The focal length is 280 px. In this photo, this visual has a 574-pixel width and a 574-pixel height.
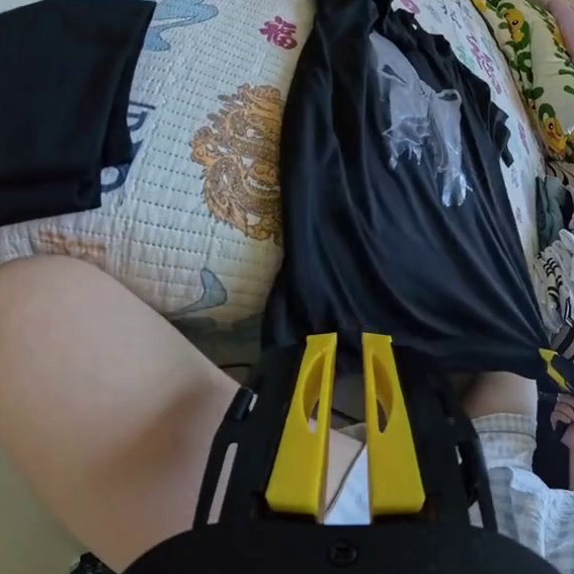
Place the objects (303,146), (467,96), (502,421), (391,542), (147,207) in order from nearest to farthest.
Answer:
(391,542) < (147,207) < (303,146) < (502,421) < (467,96)

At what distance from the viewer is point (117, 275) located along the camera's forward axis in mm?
238

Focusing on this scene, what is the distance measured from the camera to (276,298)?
0.956ft

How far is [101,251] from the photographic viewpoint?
0.22 metres

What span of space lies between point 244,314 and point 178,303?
0.07 metres

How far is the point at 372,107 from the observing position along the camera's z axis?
354 millimetres

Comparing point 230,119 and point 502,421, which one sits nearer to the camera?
point 230,119

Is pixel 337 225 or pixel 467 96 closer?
pixel 337 225

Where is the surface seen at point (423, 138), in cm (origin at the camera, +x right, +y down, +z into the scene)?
(21.1, -25.7, 40.8)

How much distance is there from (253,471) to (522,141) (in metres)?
1.38

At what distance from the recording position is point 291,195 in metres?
0.29

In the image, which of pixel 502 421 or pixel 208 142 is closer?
pixel 208 142

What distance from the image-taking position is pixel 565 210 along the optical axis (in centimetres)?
78.7

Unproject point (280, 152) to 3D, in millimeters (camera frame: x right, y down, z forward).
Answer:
(-12, -150, 306)

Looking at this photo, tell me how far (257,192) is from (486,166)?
1.849 feet

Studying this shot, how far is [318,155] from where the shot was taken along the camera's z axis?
30.9 cm

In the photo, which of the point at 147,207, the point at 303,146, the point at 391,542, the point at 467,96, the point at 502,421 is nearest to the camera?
the point at 391,542

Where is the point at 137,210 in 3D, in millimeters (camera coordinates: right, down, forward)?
(-129, -67, 229)

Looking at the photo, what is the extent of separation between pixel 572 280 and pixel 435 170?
2.349ft

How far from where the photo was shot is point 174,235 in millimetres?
249

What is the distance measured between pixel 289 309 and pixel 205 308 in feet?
0.28

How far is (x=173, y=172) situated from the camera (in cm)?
24.4

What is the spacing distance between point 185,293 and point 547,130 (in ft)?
5.70
